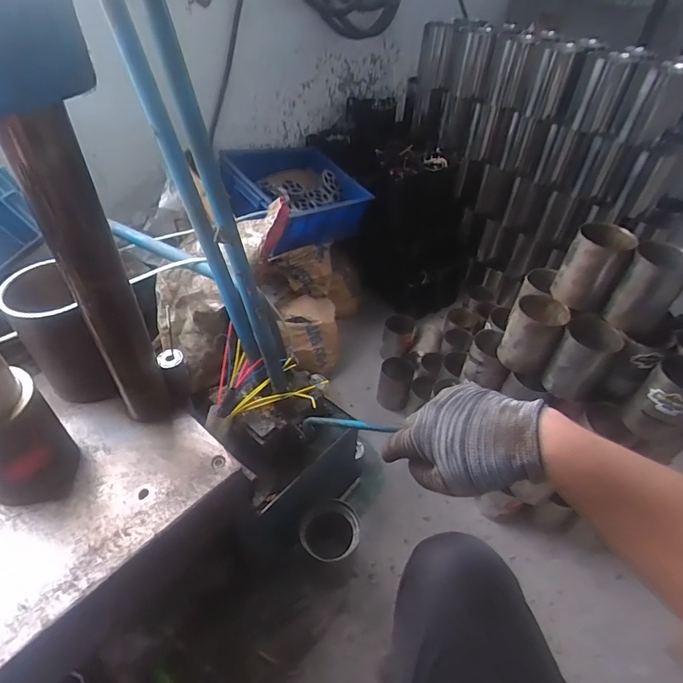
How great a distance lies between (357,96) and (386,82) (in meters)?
0.175

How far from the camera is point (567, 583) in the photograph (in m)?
0.905

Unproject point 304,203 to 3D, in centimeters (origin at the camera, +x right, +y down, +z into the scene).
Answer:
(-10.4, -39.2, 124.5)

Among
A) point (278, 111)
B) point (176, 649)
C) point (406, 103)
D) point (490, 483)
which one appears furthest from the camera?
point (406, 103)

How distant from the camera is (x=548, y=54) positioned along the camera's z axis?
1.172 m

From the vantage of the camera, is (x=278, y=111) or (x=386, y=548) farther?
(x=278, y=111)

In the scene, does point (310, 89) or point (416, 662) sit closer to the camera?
point (416, 662)

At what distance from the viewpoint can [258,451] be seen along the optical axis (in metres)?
0.799

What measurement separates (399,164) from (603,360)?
35.97 inches

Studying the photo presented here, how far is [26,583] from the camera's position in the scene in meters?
0.511

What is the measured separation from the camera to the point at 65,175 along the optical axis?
0.431 m

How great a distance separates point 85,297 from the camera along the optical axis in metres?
0.509

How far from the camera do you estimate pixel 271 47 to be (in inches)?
47.57

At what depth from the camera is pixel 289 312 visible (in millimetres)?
1247

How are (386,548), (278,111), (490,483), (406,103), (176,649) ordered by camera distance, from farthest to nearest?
(406,103) → (278,111) → (386,548) → (176,649) → (490,483)

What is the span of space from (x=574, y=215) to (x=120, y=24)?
1219 millimetres

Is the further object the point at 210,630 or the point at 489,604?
the point at 210,630

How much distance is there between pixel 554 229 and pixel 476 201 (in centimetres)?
27.8

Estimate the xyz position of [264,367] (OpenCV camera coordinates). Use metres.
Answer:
(-0.134, 0.044, 0.762)

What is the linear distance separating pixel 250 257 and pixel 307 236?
43.1cm

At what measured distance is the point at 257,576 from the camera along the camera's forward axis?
0.876 m

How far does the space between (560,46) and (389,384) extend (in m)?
1.008

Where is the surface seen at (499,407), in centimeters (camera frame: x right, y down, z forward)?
(13.4, 5.6, 37.3)
